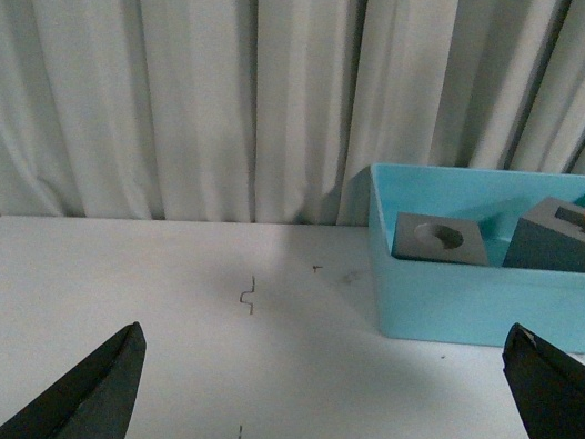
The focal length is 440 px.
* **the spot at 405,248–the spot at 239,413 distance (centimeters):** 23.6
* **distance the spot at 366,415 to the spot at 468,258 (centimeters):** 18.8
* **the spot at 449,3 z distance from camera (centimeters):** 50.3
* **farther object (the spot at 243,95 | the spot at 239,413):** spot at 243,95
